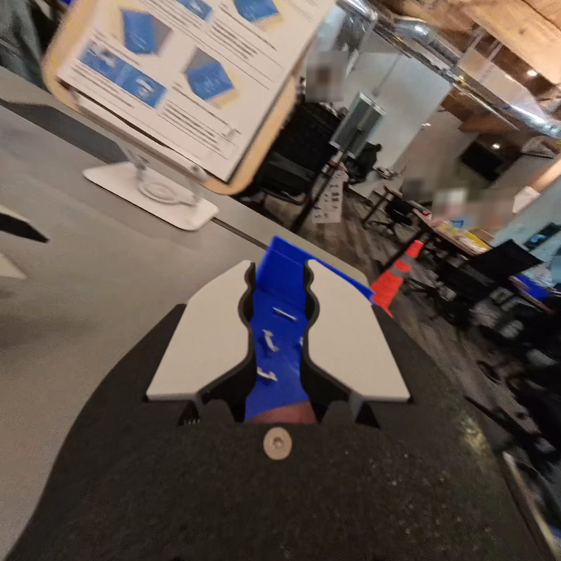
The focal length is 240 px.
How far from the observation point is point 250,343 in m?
0.077

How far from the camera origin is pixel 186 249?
0.426 meters

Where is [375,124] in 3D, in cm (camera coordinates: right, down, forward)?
(60.4, -100.1, 150.5)

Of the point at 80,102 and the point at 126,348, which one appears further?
the point at 80,102

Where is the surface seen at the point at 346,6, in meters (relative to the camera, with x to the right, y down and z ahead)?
(1.078, -4.477, 3.851)

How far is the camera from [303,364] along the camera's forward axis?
74mm

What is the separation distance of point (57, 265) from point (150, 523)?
360 mm

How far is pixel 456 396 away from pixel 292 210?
312.9 centimetres

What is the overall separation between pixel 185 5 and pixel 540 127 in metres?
6.311

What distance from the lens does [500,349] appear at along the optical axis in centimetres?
292.0

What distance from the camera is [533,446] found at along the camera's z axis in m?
1.434

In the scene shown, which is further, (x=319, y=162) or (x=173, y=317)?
(x=319, y=162)

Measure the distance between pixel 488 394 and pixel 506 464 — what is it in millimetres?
1368

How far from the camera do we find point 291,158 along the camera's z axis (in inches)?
67.99

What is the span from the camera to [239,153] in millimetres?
389

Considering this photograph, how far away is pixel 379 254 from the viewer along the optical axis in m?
3.509

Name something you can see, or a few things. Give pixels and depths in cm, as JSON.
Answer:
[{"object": "clipboard sheet", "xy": [182, 76], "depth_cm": 36.7}]

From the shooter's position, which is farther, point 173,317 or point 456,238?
point 456,238
